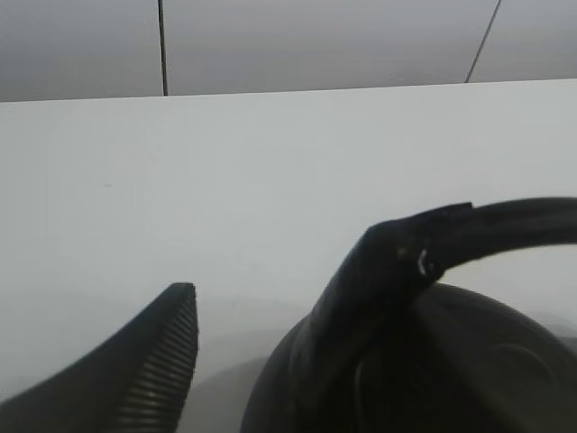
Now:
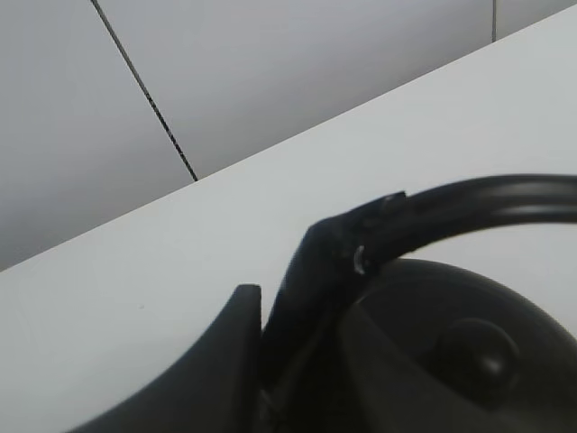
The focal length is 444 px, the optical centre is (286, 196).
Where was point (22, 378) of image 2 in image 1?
out of view
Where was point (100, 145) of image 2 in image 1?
[83, 12]
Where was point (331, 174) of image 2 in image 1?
[322, 124]
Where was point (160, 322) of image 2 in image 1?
[118, 195]
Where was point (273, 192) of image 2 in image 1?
[261, 121]
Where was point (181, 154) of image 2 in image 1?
[161, 61]
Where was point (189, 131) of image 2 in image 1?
[181, 40]
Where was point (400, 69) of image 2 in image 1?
[387, 72]
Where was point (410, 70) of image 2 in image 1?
[394, 77]
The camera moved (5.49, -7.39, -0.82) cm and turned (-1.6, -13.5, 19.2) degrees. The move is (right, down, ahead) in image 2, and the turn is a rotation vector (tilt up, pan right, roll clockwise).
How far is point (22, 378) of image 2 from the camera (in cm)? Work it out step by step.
In image 1: out of view, so can't triangulate
Depth by eye ≈ 32.6 cm
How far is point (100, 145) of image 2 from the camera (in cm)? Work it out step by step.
In image 1: (83, 12)
Lens distortion: small
Corrected for the turn = (83, 12) rotated by (1.6, 13.5, -19.2) degrees = (150, 69)
Parallax in y = 69 - 145 = -76 px
Pixels from centre = 69 - 196 = -127 px
Depth = (focal length * move down - pixels from centre * move ahead) / parallax = (444 * (-7.39) - (-127) * (-0.82)) / (-76) = (-3281.16 - 104.14) / (-76) = -3385.3 / (-76) = 44.5 cm
